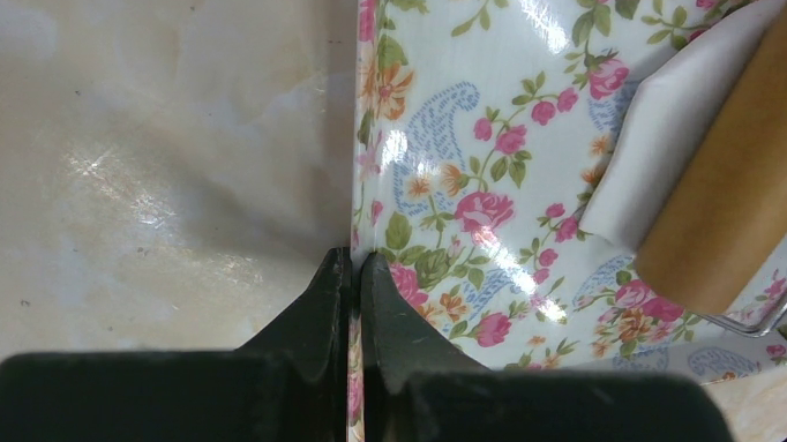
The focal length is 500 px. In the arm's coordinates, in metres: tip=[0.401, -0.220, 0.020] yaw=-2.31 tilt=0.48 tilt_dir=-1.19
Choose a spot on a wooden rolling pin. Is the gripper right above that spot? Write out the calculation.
Wooden rolling pin: pixel (762, 166)
Spot straight below the gripper: (353, 262)
Error right in the picture ≈ 0.112 m
Error up in the picture ≈ 0.032 m
Picture right, in the arm's axes = (cos(yaw), sin(yaw)) = (cos(-2.31), sin(-2.31)) = (-0.674, -0.739)
Picture up, in the arm's axes = (-sin(yaw), cos(yaw)) = (0.739, -0.674)
Move = error right × picture right + error up × picture up = 0.112 × (-0.674, -0.739) + 0.032 × (0.739, -0.674) = (-0.052, -0.104) m
New position = tip + move = (0.401, -0.220) + (-0.052, -0.104) = (0.349, -0.324) m
Distance to move = √((-0.052)² + (-0.104)²) = 0.116 m
Lined up (within 0.02 m)? 0.116 ≥ 0.02, so no
